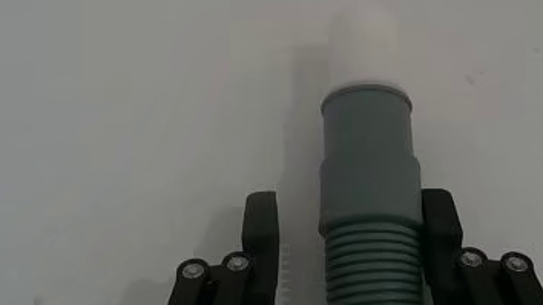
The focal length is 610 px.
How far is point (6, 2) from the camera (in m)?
0.219
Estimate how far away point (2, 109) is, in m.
0.198
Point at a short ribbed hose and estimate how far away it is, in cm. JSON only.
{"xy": [370, 256], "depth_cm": 14.8}
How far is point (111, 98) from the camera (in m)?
0.197
